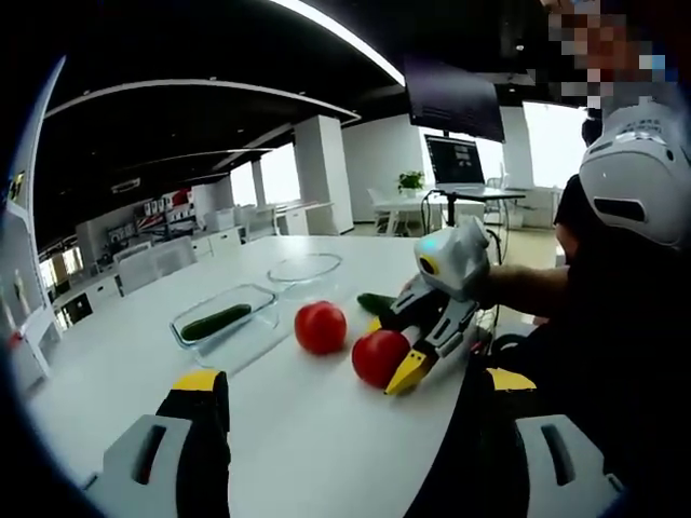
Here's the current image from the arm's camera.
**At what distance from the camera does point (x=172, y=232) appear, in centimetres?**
612.0 cm

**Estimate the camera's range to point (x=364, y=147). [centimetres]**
471.6 cm

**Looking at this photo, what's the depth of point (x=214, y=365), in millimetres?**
285 mm

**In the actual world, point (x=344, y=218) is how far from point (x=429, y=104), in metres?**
3.925 m

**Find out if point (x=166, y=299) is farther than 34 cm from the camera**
yes

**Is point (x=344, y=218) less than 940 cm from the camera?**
yes

